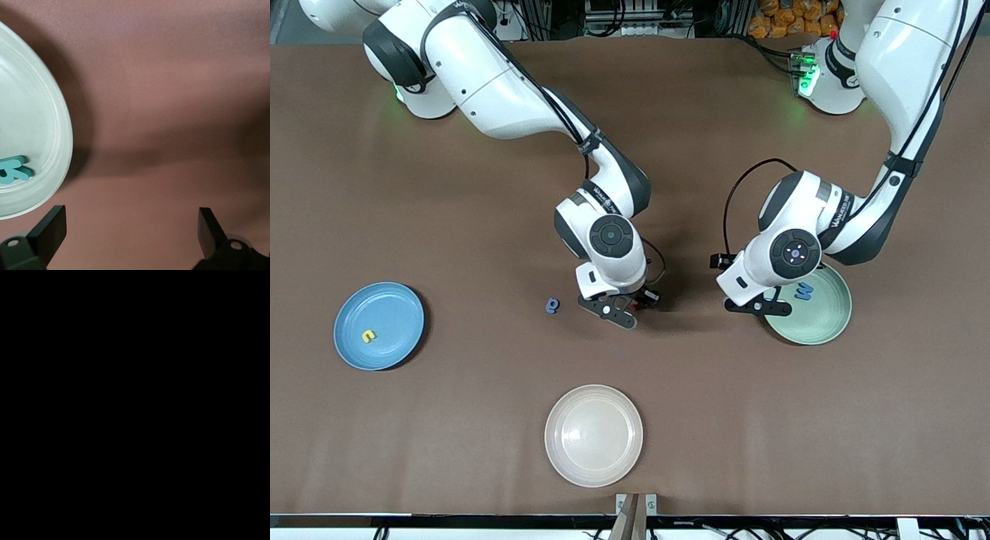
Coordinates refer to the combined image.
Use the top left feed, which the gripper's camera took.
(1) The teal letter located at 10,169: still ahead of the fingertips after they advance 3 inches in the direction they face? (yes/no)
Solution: no
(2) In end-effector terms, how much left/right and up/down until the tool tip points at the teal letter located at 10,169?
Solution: In the plane perpendicular to the gripper's axis, the tool must move to align with the teal letter located at 10,169 by 4.7 inches to the left and 0.9 inches up.
